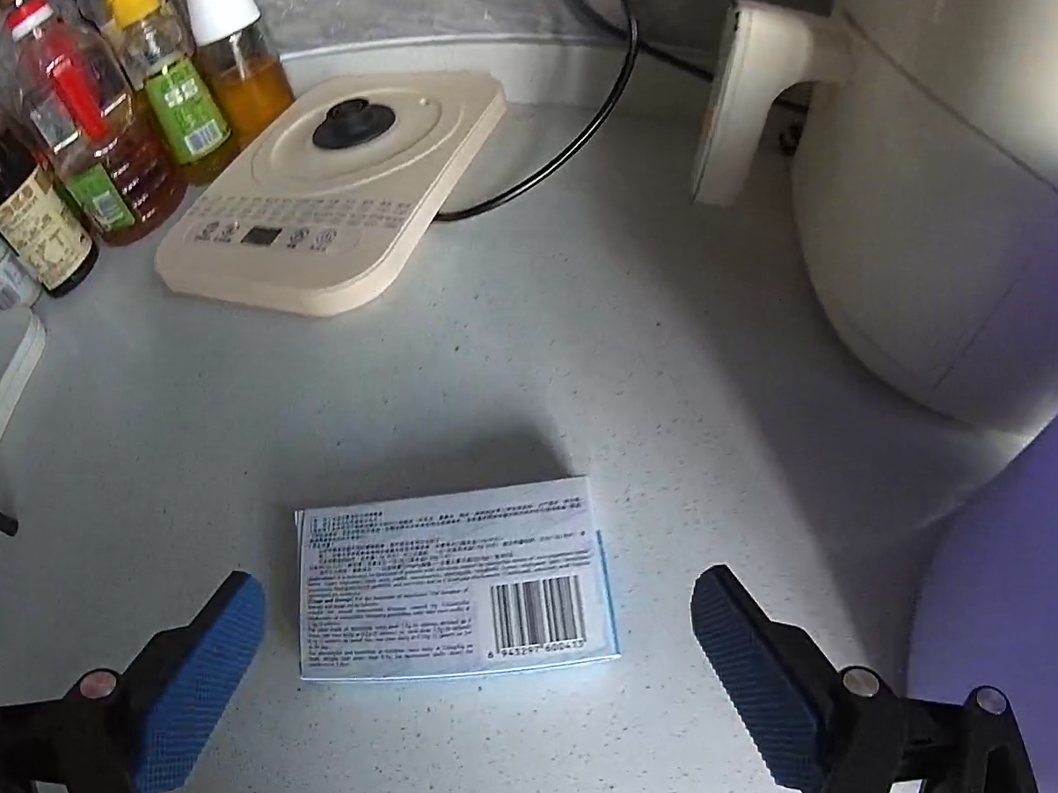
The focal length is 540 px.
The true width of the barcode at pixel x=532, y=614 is 2.9 cm.
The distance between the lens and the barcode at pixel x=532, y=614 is 16.2 cm.
